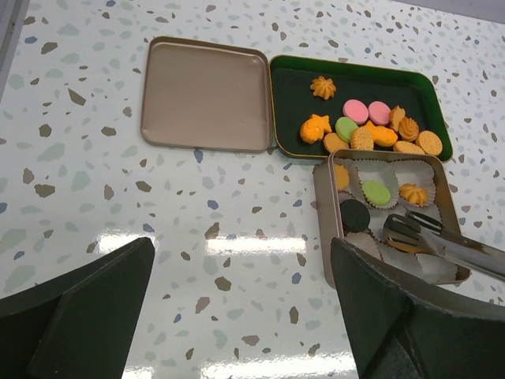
**Question:** What is the distance that the fingertips are from the dark green tray seen at (297, 83)?
**Answer:** 42.4 cm

**Question:** What is the distance that the fingertips are from the tan lid seen at (205, 95)?
**Answer:** 36.5 cm

**Question:** What is the distance that the fingertips are from the tan tin seen at (320, 205)?
**Answer:** 30.1 cm

